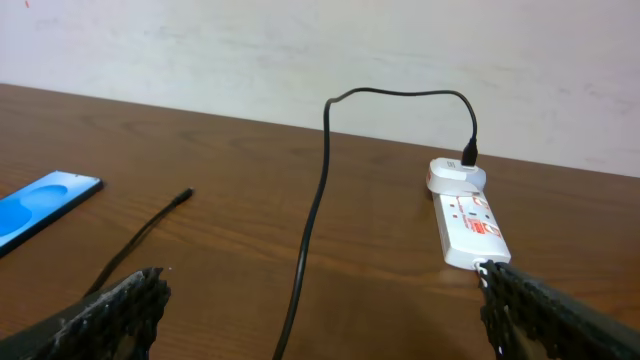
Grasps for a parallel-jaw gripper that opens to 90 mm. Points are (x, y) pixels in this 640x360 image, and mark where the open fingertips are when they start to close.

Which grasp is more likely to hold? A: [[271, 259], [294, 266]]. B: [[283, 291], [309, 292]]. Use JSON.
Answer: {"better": "B", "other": "misses"}

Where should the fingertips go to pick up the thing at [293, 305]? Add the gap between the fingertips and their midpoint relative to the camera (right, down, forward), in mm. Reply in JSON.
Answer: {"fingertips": [[281, 291], [310, 297]], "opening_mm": 26, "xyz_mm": [-18, 102, 284]}

